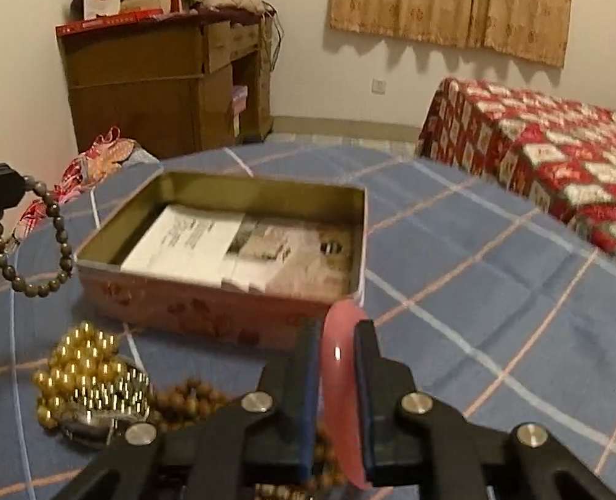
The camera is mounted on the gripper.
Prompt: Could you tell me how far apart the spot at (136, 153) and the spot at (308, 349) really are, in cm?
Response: Roughly 130.4 cm.

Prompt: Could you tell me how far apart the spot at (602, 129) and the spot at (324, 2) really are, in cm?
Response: Roughly 170.1 cm.

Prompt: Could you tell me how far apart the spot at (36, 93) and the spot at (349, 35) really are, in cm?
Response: Roughly 173.3 cm.

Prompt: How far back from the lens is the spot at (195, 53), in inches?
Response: Roughly 41.5 in.

